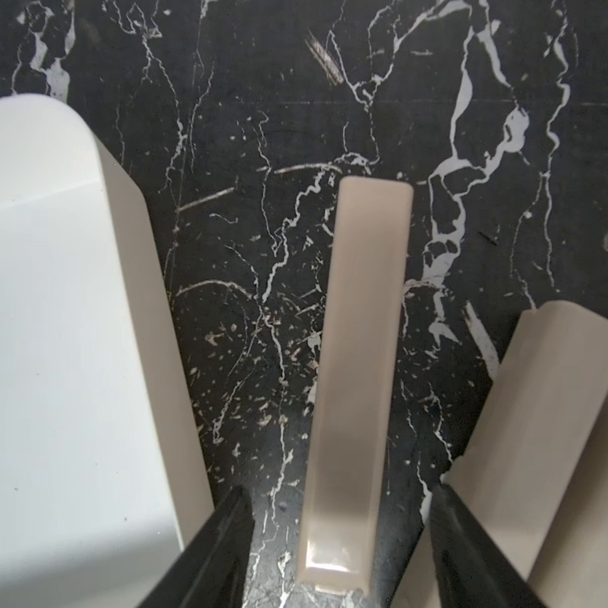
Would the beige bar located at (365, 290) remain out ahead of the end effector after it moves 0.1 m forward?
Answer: no
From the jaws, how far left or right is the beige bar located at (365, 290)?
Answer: right 0.006 m
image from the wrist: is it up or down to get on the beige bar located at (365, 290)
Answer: up
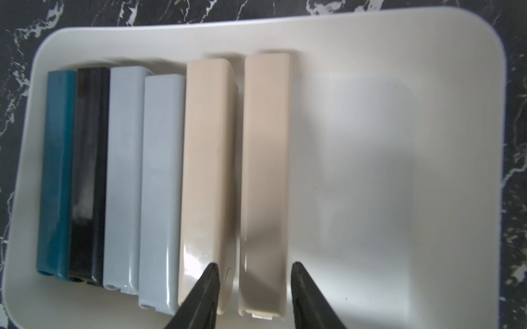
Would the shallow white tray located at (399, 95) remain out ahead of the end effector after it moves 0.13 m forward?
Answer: no
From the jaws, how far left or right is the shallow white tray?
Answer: right 0.095 m
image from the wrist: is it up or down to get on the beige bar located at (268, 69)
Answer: up
